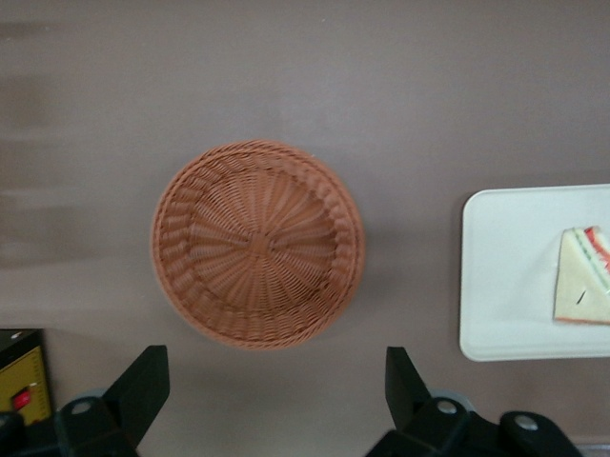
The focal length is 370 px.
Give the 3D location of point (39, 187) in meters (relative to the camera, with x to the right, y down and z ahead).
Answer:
(-0.405, -0.070, 0.555)

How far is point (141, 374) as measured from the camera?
0.406 ft

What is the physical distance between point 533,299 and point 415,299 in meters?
0.180

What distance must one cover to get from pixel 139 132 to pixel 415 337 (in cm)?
51.9

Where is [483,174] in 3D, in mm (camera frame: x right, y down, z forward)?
(255, -85, 533)

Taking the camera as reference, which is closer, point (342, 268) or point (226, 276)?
point (342, 268)

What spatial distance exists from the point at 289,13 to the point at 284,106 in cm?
12.3

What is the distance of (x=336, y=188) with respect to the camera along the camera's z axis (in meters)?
0.485

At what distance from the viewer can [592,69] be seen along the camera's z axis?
505 mm

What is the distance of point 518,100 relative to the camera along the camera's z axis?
514 millimetres

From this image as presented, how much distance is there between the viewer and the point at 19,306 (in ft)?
1.930

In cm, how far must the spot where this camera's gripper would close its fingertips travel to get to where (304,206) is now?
38.2

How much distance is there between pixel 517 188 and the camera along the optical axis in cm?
53.3

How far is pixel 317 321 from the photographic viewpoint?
523mm

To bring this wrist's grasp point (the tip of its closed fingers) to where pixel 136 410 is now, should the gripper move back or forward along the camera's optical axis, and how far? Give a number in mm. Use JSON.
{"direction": "back", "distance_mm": 43}

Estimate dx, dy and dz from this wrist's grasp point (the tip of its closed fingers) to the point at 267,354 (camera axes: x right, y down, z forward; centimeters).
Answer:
(-5.2, 14.1, 42.7)

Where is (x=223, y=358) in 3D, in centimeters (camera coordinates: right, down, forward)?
(-13.5, 20.1, 59.3)

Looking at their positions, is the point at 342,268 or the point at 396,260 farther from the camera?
the point at 396,260

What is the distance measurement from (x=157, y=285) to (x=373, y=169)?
374mm

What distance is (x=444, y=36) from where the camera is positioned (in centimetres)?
50.4

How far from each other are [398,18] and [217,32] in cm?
25.0

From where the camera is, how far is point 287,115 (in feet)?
1.727

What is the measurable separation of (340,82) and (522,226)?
1.110ft

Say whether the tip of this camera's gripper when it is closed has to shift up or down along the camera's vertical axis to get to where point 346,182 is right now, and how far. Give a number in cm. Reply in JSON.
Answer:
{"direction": "up", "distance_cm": 12.7}
